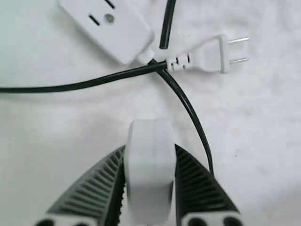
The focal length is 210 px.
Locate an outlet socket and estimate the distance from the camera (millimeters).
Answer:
(110, 26), 123 millimeters

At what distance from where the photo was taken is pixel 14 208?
8.24 inches

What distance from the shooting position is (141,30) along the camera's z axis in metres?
0.125

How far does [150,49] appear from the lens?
132 mm

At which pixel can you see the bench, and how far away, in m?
[56, 141], 0.176 m

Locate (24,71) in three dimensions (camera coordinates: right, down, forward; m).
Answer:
(-0.085, -0.027, 0.149)

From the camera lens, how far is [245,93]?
0.526 feet

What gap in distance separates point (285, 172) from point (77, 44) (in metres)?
0.211

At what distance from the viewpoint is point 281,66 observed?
152mm

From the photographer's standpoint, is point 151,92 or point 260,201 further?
point 260,201

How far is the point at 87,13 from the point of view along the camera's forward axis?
11.9cm

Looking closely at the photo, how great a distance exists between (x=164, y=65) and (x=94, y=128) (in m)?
0.077

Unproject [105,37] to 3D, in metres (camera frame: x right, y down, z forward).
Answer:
(-0.024, -0.043, 0.126)

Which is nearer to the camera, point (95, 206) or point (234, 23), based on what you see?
point (95, 206)

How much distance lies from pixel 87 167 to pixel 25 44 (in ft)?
0.358

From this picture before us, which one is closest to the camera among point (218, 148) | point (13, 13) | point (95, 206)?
point (95, 206)

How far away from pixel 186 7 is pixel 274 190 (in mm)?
190

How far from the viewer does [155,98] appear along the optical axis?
0.159m

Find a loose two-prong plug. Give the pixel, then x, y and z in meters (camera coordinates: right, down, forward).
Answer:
[207, 56], at (0.040, -0.036, 0.142)

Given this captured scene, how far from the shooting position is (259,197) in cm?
21.2
